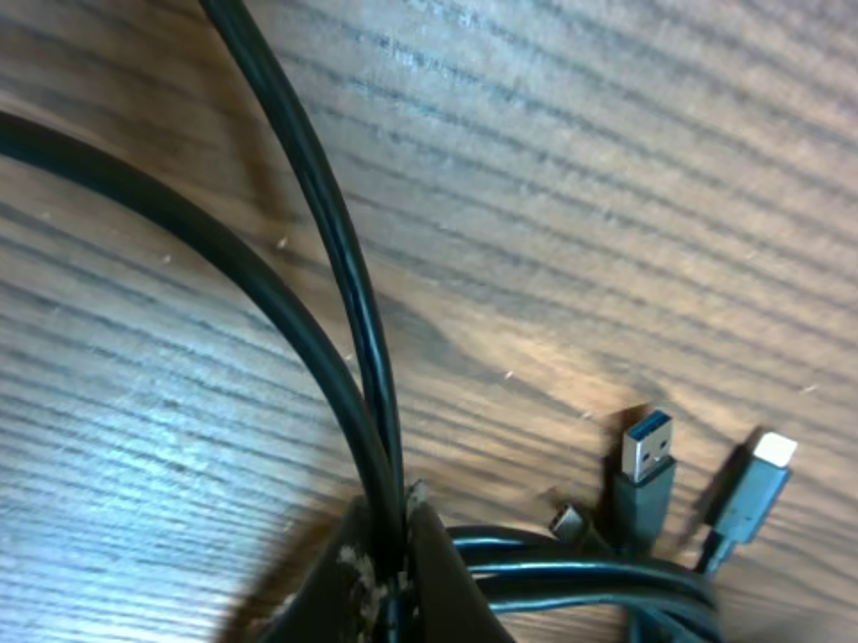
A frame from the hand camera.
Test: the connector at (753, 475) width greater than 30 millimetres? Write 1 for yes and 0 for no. 0
